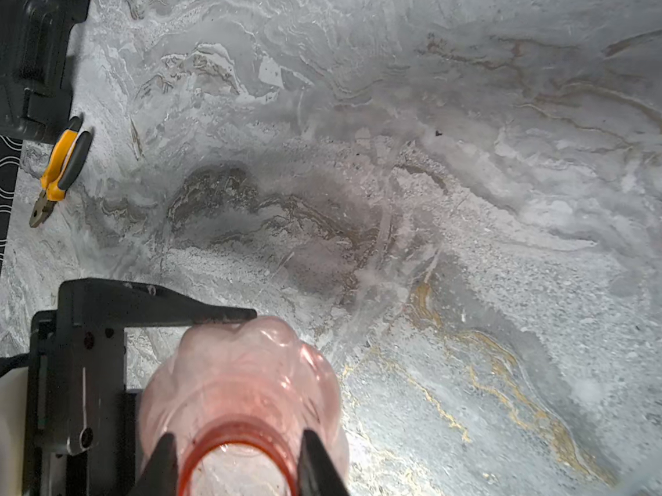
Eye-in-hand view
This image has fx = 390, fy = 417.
Prompt: What's farther from the viewpoint: point (99,256) or point (493,341)?
(a) point (99,256)
(b) point (493,341)
Response: a

Prompt: What's farther from the viewpoint: point (510,198) or point (222,290)?
(a) point (222,290)
(b) point (510,198)
Response: a

Prompt: What's farther from the viewpoint: point (366,11) or point (86,115)?
(a) point (366,11)
(b) point (86,115)
Response: b

